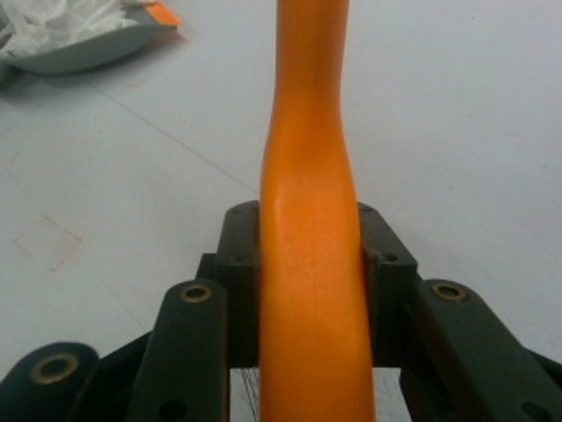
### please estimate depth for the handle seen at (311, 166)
I'd estimate 9.4 centimeters.

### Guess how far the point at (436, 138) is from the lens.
Around 21.8 centimeters.

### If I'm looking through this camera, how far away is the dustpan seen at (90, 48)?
The camera is 29.7 centimeters from the dustpan seen at (90, 48).

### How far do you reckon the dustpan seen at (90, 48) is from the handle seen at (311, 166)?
About 28.4 centimeters, straight-line.

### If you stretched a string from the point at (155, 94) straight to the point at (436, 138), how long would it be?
Around 20.1 centimeters.

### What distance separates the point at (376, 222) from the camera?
About 9.5 centimeters.

